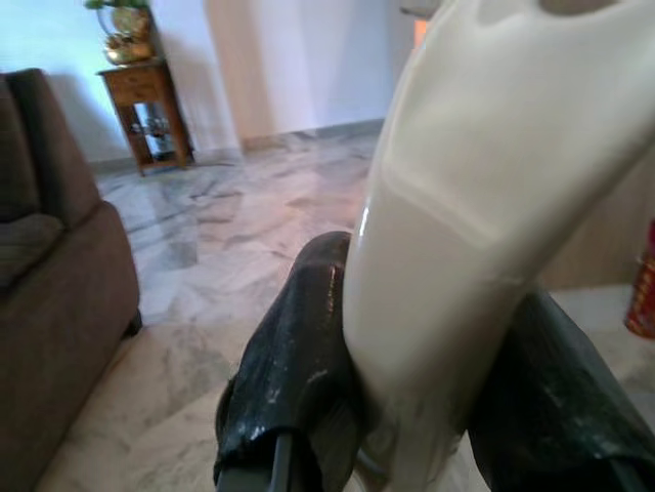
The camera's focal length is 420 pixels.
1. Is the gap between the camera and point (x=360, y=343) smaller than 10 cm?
yes
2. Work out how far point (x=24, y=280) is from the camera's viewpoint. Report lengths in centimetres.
90.1 cm
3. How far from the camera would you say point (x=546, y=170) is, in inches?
2.4 in
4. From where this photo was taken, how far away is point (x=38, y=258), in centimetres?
93.9 cm
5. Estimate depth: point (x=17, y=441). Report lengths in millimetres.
869 mm
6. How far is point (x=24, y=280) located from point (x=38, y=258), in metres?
0.059 m
